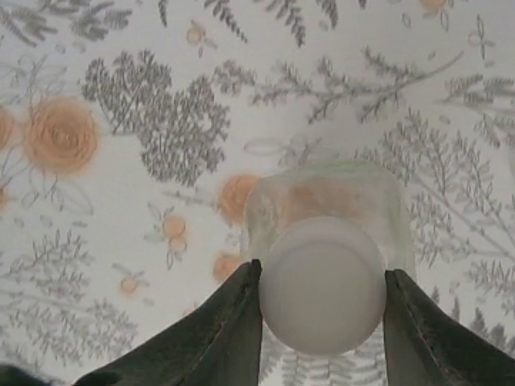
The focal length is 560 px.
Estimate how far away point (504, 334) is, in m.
0.307
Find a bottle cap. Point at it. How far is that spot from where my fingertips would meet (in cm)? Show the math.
Where the fingertips would meet: at (324, 277), depth ≈ 14.9 cm
Bottle cap: at (323, 268), depth ≈ 13.8 cm
Forward = object depth - fingertip depth = 13.8 - 14.9 = -1.1 cm
Right of the fingertips ≈ 0.0 cm
Down from the fingertips ≈ -0.4 cm
Straight-line distance = √(forward² + right² + down²) = √((-1.1)² + 0.0² + (-0.4)²) = 1.2 cm
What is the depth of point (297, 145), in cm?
29.8
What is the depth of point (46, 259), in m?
0.311
